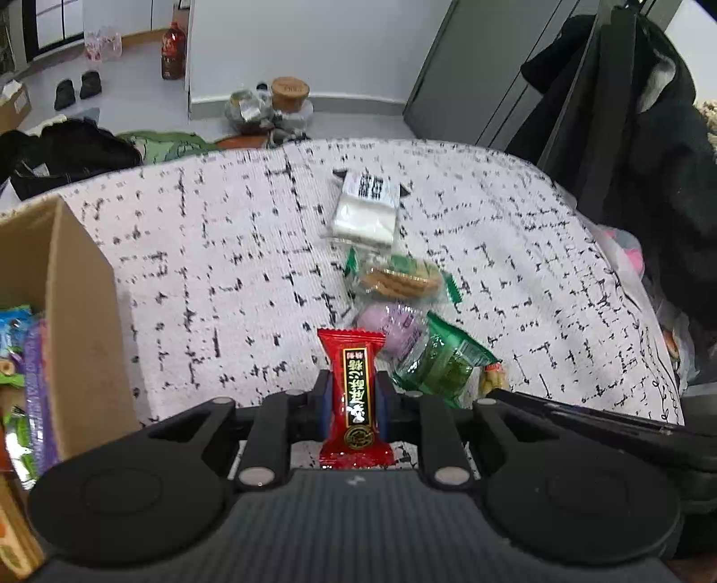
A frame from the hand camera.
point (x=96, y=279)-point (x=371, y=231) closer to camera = point (x=96, y=279)
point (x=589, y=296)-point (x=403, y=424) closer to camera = point (x=403, y=424)
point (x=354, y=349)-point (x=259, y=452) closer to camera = point (x=259, y=452)
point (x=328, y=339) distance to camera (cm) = 16
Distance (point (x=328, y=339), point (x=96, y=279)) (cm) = 14
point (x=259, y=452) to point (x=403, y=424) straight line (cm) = 5
